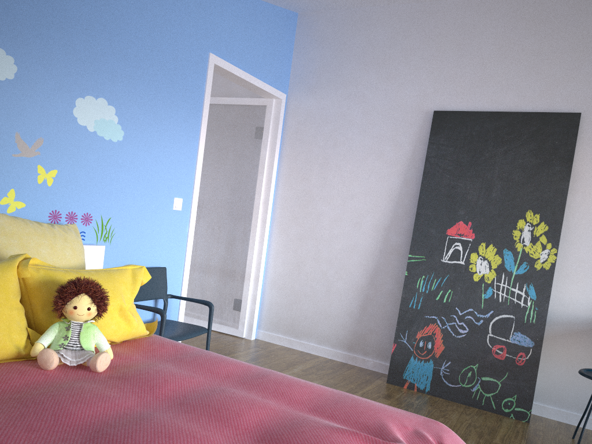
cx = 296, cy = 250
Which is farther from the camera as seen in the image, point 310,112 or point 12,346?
point 310,112

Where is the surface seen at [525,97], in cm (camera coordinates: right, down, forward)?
(157, -104, 350)

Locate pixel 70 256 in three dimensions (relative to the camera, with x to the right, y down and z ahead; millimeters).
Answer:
(-1028, 31, 2337)

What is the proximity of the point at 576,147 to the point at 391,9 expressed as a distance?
1.73 m

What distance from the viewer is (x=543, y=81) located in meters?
3.44

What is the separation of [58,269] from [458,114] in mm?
2868

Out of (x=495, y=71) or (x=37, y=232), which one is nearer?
(x=37, y=232)

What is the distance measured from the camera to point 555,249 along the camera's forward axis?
3.29 meters

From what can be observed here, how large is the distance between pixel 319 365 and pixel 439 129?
1.97 metres

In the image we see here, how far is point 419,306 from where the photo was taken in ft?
12.0

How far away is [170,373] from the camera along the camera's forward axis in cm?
187

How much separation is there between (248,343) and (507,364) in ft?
6.66

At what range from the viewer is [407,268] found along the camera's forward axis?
12.2 ft

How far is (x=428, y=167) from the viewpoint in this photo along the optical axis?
12.3 ft

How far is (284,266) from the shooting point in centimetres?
439

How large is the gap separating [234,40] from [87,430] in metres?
3.04

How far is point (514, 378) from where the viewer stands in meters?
3.32

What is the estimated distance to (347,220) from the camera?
4.12 m

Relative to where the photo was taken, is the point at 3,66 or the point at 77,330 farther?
the point at 3,66

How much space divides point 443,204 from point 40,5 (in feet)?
8.87

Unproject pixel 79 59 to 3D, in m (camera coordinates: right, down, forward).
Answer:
(-1.11, -0.98, 2.62)

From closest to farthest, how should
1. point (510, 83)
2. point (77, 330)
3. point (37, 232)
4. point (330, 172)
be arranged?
1. point (77, 330)
2. point (37, 232)
3. point (510, 83)
4. point (330, 172)

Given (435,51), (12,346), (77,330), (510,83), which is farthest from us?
(435,51)
